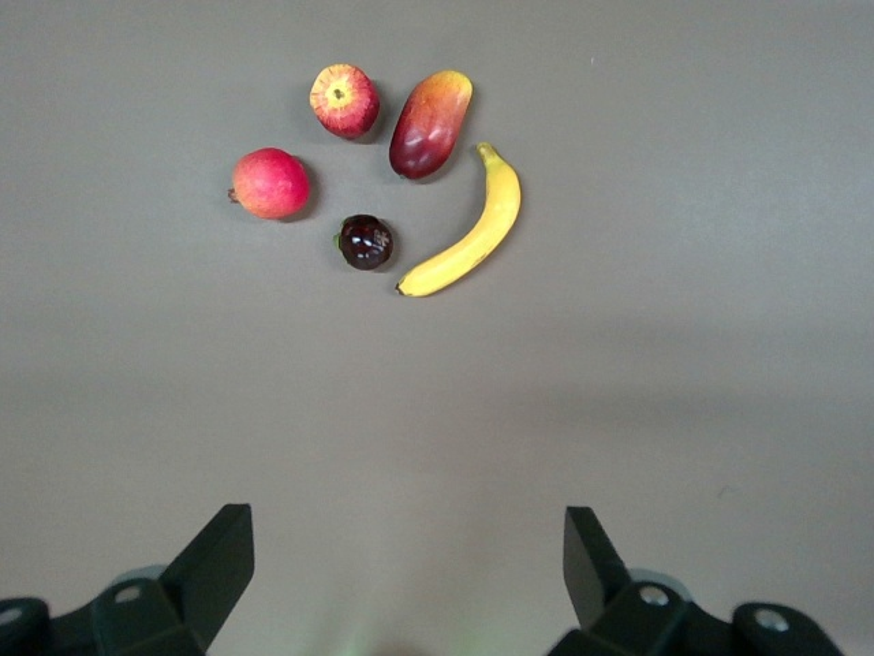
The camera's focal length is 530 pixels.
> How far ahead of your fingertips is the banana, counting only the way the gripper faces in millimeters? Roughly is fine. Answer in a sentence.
Along the gripper's pointing direction, the banana lies ahead of the fingertips by 430 mm.
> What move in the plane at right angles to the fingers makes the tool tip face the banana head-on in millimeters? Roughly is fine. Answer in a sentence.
Getting the TCP in line with the banana takes 10 mm right and 95 mm up.
